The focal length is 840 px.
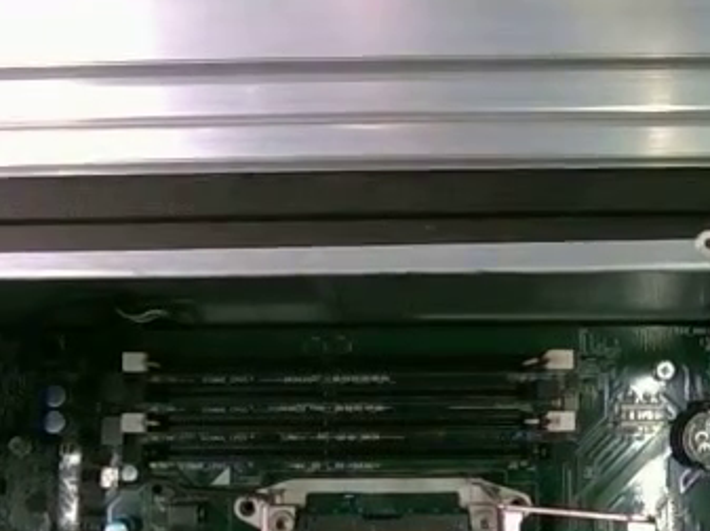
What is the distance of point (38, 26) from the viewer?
34.6 cm

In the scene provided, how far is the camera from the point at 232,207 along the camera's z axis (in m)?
0.150

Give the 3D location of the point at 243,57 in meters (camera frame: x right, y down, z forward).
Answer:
(-0.044, -0.081, 0.340)

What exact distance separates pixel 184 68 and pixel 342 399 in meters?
0.148

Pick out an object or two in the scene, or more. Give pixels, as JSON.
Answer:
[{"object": "thin lever wire", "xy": [601, 517]}]

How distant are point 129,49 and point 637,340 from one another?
225 millimetres

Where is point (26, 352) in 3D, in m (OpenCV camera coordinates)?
(-0.118, 0.032, 0.297)

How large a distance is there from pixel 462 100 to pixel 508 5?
0.043m

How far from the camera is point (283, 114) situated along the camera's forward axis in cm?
33.6

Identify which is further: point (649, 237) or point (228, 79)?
point (228, 79)

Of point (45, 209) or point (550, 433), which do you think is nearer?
point (45, 209)

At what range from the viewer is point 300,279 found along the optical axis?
153 mm

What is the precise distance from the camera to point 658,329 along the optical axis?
0.292 meters

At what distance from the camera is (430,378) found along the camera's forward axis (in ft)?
0.949

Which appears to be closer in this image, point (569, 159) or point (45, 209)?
point (45, 209)

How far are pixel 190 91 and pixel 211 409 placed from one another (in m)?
0.129

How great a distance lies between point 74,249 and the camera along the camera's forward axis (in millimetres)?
151

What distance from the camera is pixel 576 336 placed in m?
0.292
